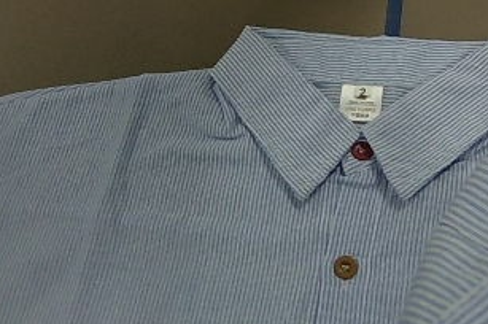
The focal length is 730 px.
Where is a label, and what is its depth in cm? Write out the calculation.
Pixel: (360, 100)
Endpoints: (340, 102), (381, 105)
Size in pixels = sqrt((381 - 340)^2 + (105 - 102)^2) = 41 px
Physical size ≈ 2.5 cm
Depth = focal length * physical size / size in pixels = 730 * 2.5 / 41 = 44.5 cm
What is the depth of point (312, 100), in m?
0.450
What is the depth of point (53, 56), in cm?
48.2
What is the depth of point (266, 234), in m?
0.417
